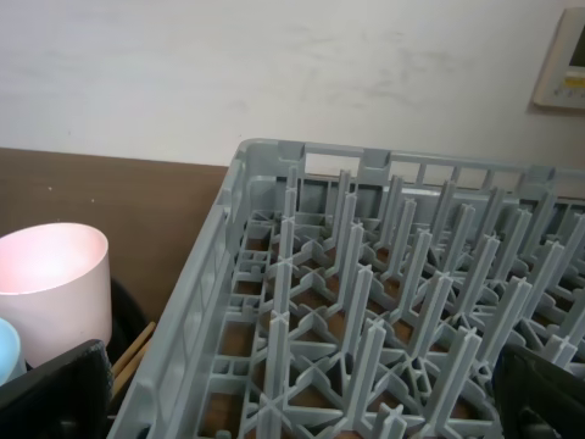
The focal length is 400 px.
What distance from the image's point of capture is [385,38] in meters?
0.55

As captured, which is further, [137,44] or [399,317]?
[137,44]

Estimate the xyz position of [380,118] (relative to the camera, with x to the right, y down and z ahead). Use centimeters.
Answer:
(13.5, -15.4, 60.2)

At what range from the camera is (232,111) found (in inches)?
23.42

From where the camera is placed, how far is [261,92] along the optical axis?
580 millimetres

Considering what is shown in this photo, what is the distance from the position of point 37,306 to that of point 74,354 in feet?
0.59

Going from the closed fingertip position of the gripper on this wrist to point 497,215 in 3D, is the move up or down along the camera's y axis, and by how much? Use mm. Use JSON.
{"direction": "up", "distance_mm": 39}

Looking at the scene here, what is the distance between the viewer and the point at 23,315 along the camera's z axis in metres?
0.23

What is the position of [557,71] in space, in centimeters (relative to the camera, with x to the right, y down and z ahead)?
(39.0, -21.8, 57.2)

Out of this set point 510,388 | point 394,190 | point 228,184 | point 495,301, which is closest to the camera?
point 510,388

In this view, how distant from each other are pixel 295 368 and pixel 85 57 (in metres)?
0.53

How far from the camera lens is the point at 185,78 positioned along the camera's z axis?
0.57m

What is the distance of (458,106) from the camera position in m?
0.60

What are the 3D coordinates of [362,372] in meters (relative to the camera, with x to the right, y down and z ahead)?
(0.042, 0.091, 0.235)

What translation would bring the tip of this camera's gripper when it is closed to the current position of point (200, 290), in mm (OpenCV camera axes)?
(-59, 11, 157)

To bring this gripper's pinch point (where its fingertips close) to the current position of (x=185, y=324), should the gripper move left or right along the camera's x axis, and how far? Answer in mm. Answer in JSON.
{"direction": "left", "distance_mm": 60}

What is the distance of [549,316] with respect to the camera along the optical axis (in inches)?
14.34

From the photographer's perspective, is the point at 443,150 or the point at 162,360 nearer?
the point at 162,360

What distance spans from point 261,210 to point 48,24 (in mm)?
402

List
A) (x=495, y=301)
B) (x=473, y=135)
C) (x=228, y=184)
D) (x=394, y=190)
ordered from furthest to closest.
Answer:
(x=473, y=135)
(x=394, y=190)
(x=495, y=301)
(x=228, y=184)

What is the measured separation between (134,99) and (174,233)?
0.828 ft

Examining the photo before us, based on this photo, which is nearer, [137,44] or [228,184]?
[228,184]

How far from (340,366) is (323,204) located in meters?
0.23

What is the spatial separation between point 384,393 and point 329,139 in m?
0.42

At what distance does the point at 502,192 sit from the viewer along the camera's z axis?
1.446ft

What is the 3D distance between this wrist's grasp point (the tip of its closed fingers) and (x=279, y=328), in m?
0.13

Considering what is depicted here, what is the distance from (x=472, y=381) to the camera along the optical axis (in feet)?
0.95
